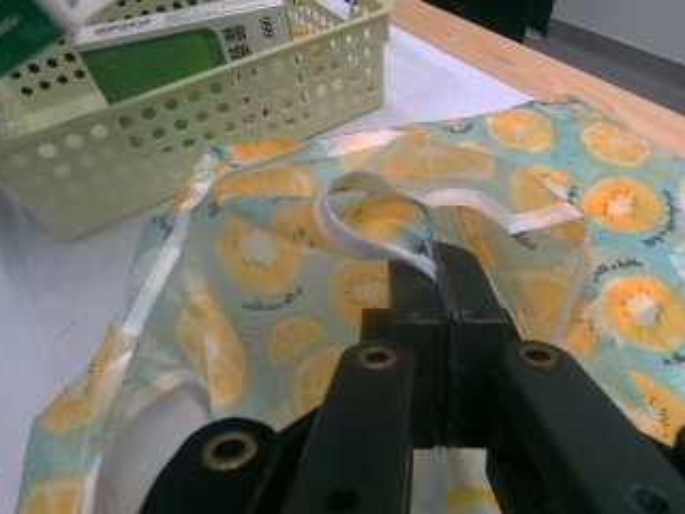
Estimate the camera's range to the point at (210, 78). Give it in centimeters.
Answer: 30.3 cm
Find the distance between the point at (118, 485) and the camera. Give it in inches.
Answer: 8.8 in
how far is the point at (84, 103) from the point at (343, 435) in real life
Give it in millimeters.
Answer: 492 mm
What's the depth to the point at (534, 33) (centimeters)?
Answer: 173.9 cm
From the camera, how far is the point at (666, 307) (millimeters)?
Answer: 240 mm
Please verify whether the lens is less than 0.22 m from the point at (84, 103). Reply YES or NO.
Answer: NO
